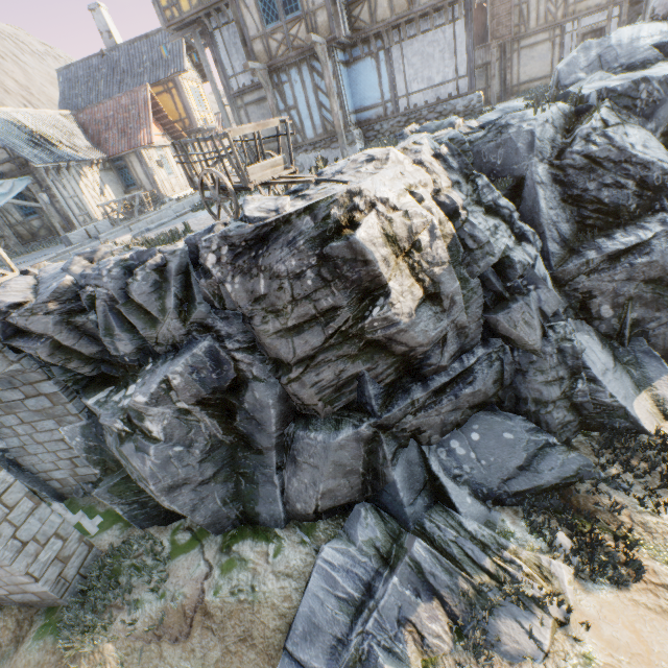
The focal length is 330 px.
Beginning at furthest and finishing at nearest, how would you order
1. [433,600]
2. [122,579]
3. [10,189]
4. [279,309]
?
[10,189] → [122,579] → [433,600] → [279,309]

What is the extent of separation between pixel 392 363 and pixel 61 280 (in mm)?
7060

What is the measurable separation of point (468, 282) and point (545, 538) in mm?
5779

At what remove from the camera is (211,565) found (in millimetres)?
7656

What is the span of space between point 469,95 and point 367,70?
432cm

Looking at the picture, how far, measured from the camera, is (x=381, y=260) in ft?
19.7

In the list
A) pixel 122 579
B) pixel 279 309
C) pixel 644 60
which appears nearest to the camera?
pixel 279 309

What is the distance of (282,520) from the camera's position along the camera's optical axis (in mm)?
8047

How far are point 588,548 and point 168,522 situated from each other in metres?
9.81

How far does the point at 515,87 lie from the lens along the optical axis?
2056cm

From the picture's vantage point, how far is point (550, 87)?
13914mm

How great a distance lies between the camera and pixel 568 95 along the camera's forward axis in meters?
9.80

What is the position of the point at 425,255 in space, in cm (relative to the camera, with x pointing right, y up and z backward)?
(179, 155, -655)

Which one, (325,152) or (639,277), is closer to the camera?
(639,277)

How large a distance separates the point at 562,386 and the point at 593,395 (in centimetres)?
95

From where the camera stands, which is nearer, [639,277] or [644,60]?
[639,277]

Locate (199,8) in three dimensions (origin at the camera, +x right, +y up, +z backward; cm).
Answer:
(-577, 1399, -1437)

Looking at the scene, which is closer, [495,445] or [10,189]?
[495,445]

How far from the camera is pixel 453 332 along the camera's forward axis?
7602 millimetres

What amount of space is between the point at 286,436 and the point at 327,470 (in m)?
1.15

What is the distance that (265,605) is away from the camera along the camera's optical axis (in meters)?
6.88

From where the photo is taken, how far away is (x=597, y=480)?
303 inches

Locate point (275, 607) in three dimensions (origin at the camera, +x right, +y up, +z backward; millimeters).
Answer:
(-1210, -5620, -6852)
